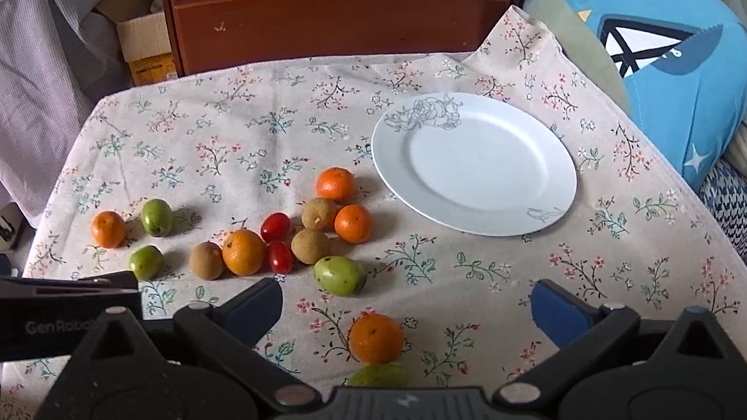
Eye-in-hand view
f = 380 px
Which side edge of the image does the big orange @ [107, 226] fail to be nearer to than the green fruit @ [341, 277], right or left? right
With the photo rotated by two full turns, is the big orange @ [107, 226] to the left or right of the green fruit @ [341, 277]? left
